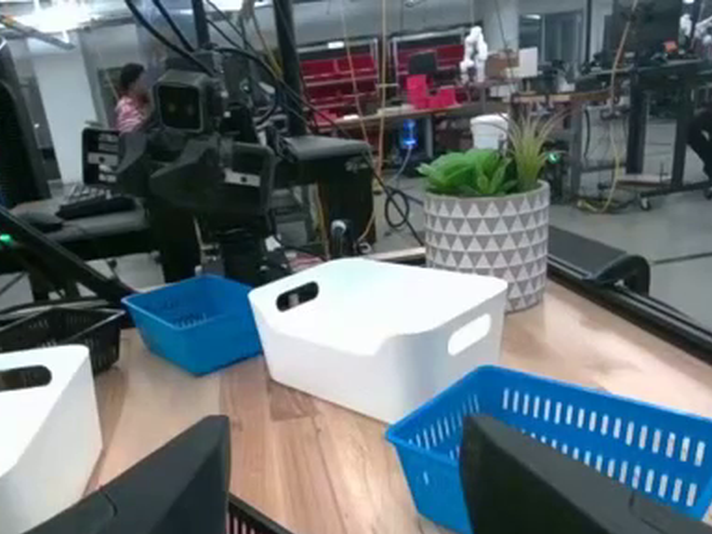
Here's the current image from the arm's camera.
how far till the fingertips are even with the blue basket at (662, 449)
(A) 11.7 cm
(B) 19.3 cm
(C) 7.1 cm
B

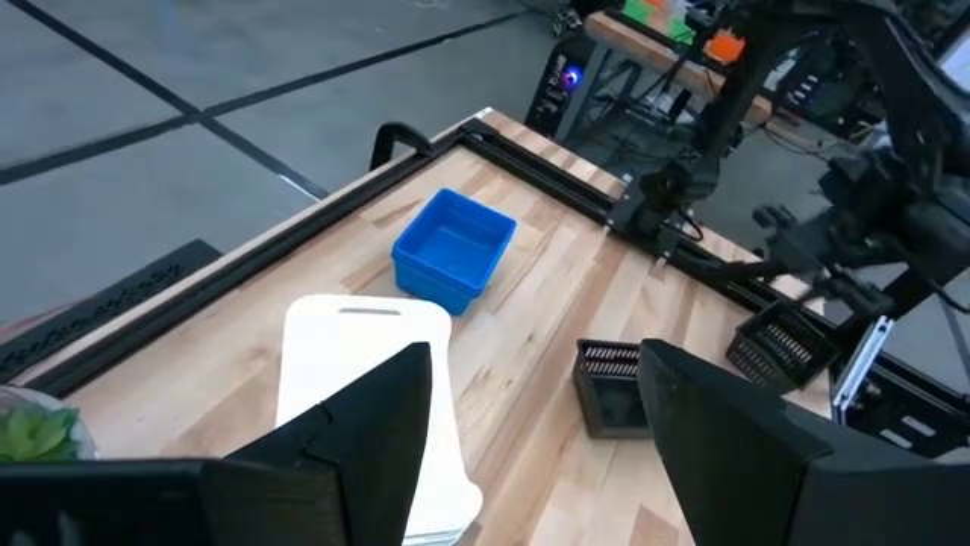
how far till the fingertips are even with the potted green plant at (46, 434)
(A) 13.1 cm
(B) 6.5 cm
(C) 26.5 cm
A

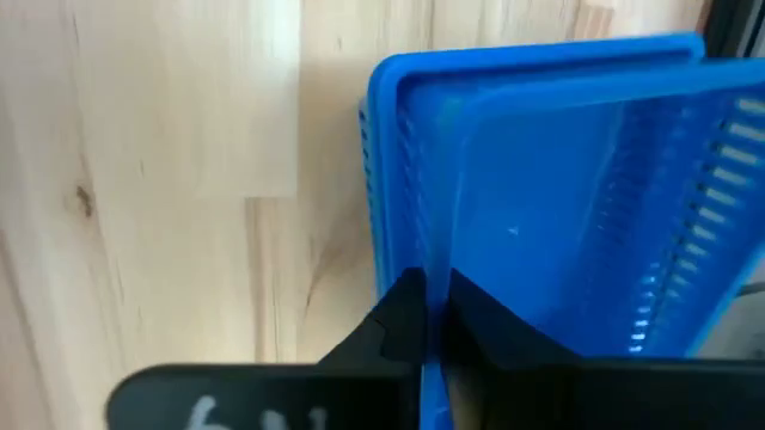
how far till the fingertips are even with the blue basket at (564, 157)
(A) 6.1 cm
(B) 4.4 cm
A

